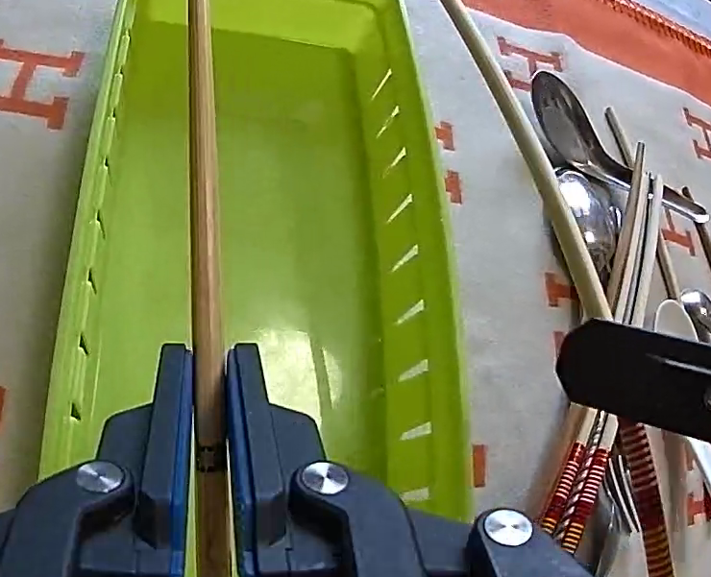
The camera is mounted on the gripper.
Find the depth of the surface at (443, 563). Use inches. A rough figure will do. Estimated at 3 inches.
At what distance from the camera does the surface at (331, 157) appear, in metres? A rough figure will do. Its depth is about 0.24 metres.
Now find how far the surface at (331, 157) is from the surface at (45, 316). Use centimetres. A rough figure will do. It's about 13 centimetres.
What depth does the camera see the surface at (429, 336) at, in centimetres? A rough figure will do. 19 centimetres from the camera.
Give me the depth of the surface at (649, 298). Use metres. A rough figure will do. The surface at (649, 298) sits about 0.29 metres away.
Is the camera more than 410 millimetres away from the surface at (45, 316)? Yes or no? No
